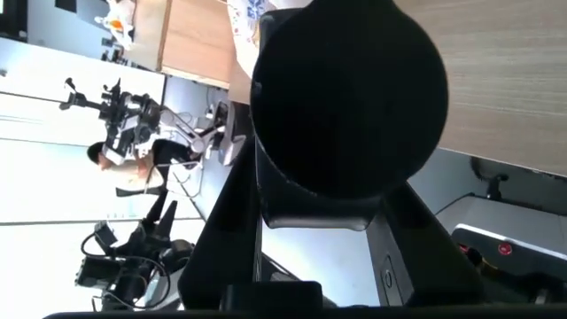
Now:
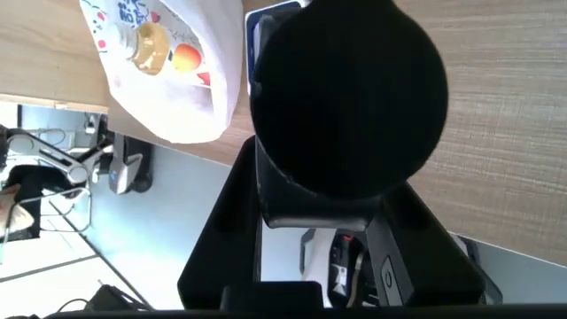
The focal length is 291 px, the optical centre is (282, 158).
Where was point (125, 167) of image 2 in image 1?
[231, 145]
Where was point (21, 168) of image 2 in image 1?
[160, 141]
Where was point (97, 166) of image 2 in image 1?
[211, 142]
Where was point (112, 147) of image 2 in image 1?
[224, 127]
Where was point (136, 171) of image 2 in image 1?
[239, 149]
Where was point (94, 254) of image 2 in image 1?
[199, 217]
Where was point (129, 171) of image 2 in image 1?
[234, 148]
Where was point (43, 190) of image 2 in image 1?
[172, 159]
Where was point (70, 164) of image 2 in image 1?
[194, 137]
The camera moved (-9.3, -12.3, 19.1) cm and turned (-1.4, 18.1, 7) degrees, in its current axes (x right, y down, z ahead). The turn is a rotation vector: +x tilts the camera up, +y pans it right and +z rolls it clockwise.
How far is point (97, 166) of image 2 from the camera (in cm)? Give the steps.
Same point in image 1: (211, 142)
Lens distortion: small
With the camera's turn undone = (211, 142) rotated by (1.4, -18.1, -7) degrees = (99, 148)
Parallax in y = 148 - 166 = -18 px
Pixels from centre = 148 - 158 = -10 px
Depth = (focal length * move down - pixels from centre * move ahead) / parallax = (291 * (-12.3) - (-10) * 19.1) / (-18) = (-3579.3 - (-191)) / (-18) = -3388.3 / (-18) = 188.2 cm
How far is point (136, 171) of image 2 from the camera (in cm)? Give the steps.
Same point in image 1: (239, 149)
Lens distortion: small
With the camera's turn undone = (239, 149) rotated by (1.4, -18.1, -7) degrees = (136, 152)
Parallax in y = 152 - 171 = -19 px
Pixels from centre = 152 - 158 = -6 px
Depth = (focal length * move down - pixels from centre * move ahead) / parallax = (291 * (-12.3) - (-6) * 19.1) / (-19) = (-3579.3 - (-114.6)) / (-19) = -3464.7 / (-19) = 182.4 cm
